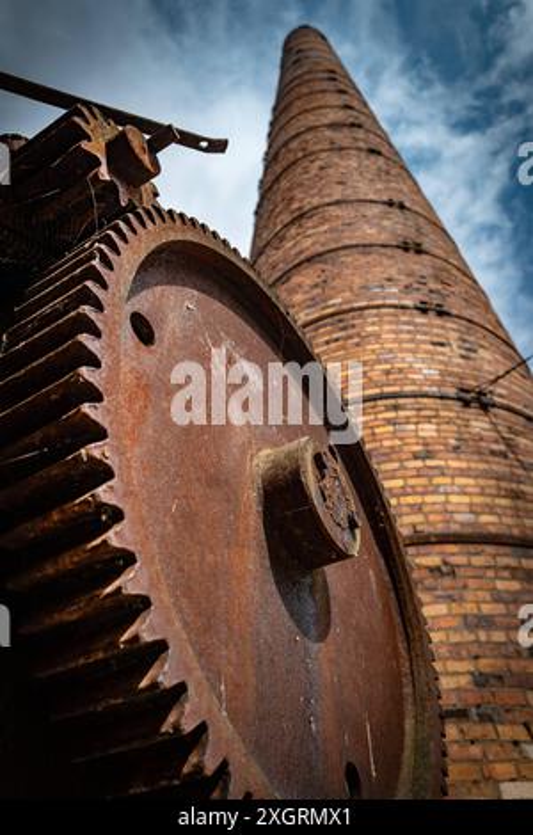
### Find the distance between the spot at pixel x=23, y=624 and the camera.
87.4 centimeters.

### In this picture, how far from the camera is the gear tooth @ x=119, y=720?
85.0 centimeters.

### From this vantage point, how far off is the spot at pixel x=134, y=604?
82.7 centimeters.

